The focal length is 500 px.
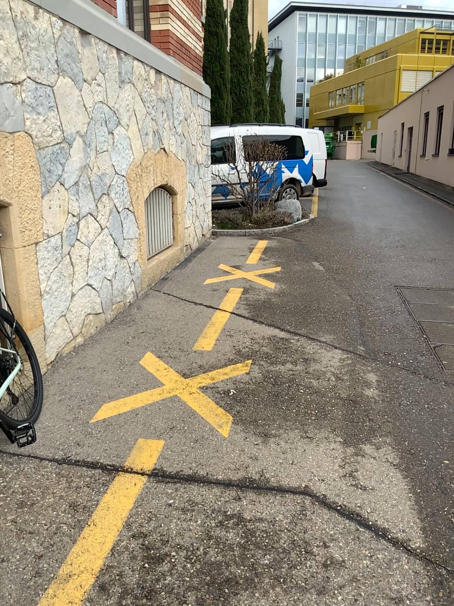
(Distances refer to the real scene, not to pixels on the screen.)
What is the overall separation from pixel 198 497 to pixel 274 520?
357mm

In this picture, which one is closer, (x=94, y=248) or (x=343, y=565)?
(x=343, y=565)

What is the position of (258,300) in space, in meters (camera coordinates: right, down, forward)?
(0.31, 0.04, 4.97)

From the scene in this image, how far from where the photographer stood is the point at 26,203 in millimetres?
3092

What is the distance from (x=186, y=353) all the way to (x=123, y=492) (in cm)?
159

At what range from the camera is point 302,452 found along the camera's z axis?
2.58 metres

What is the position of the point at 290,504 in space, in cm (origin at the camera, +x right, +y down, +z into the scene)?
(28, 91, 221)

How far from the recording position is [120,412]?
293 centimetres

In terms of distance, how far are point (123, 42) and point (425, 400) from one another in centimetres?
385

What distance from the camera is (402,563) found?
1.91m

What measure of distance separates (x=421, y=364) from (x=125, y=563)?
256 cm

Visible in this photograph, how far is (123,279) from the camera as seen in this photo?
15.6 ft

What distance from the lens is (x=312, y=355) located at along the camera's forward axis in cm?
378

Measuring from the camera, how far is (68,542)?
1991 millimetres

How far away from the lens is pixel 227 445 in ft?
8.66

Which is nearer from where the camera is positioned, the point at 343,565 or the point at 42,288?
the point at 343,565

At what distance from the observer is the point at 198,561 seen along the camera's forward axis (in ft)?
6.26

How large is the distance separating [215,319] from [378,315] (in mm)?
1525

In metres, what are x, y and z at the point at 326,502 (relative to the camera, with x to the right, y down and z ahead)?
(0.44, 0.91, 2.23)

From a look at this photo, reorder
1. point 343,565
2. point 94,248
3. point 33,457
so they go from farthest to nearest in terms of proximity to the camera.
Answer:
point 94,248
point 33,457
point 343,565

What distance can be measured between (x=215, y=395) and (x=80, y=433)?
0.85m

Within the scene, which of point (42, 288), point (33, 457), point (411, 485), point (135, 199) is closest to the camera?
point (411, 485)
